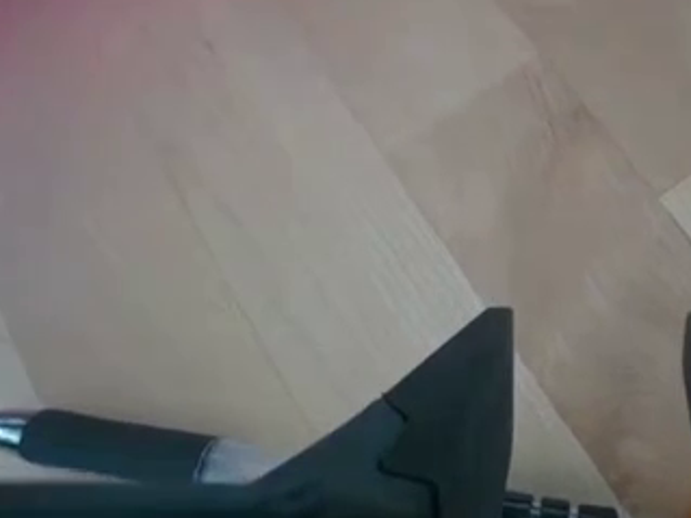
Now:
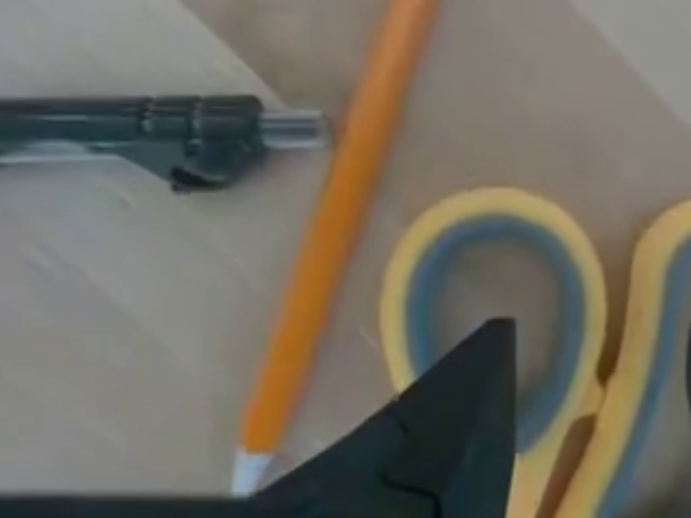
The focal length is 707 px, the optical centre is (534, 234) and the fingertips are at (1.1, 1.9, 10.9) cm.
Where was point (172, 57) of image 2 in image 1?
[547, 456]
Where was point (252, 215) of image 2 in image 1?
out of view
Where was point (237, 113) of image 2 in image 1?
out of view
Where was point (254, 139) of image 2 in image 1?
out of view
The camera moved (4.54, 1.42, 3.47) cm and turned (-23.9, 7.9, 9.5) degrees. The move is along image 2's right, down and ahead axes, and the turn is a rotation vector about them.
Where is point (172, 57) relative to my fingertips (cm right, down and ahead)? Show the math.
In image 1: (547, 456)
Lens distortion: small
Corrected for the turn = (547, 456) rotated by (23.9, -7.9, -9.5) degrees = (461, 158)
Disparity in x = 461 - 172 = 289 px
Pixels from centre = 461 - 534 = -73 px
Depth = (focal length * move right - pixels from centre * move ahead) / disparity = (707 * 4.54 - (-73) * 3.47) / 289 = (3209.78 - (-253.31)) / 289 = 3463.09 / 289 = 12.0 cm
Right of the camera = (x - centre x) * depth / focal length = (172 - 534) * 12.0 / 707 = -6.1 cm
Down from the camera = (y - centre y) * depth / focal length = (57 - 234) * 12.0 / 707 = -3.0 cm
Offset = (right, down, depth) - fingertips = (-6.1, -3.0, 12.0) - (1.1, 1.9, 10.9) = (-7.2, -4.9, 1.1) cm
Between the fingers? no
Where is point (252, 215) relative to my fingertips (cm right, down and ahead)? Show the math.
In image 1: out of view, so can't triangulate
Depth by eye ≈ 12.0 cm
Right of the camera = (x - centre x) * depth / focal length = (252 - 534) * 12.0 / 707 = -4.8 cm
Down from the camera = (y - centre y) * depth / focal length = (215 - 234) * 12.0 / 707 = -0.3 cm
Offset = (right, down, depth) - fingertips = (-4.8, -0.3, 12.0) - (1.1, 1.9, 10.9) = (-5.9, -2.2, 1.1) cm
Between the fingers? no
